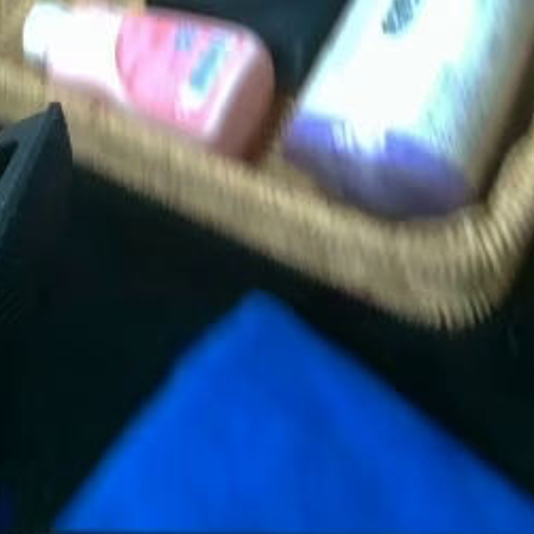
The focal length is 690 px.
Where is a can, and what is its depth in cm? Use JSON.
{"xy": [394, 132], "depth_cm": 21.3}
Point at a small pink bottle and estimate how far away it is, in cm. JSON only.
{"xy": [177, 64], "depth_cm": 26.9}
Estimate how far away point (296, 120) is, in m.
0.233
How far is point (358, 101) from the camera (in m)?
0.221
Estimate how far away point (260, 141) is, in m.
0.277
